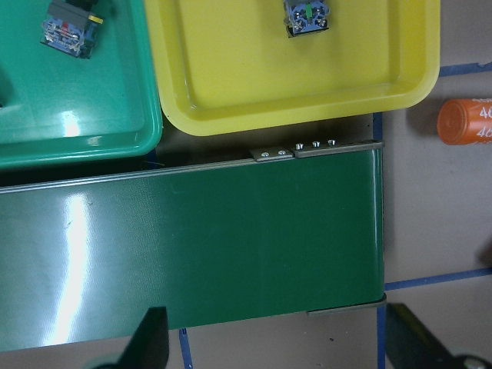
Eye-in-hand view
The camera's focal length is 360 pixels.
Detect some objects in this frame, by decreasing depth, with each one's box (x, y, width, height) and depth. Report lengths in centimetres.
1. yellow tray: [145, 0, 295, 135]; 34.5 cm
2. green tray: [0, 0, 162, 170]; 34.1 cm
3. orange bottle: [437, 98, 55, 47]; 34.0 cm
4. blue electrical component: [284, 0, 46, 37]; 31.3 cm
5. blue electrical component: [42, 0, 61, 58]; 29.9 cm

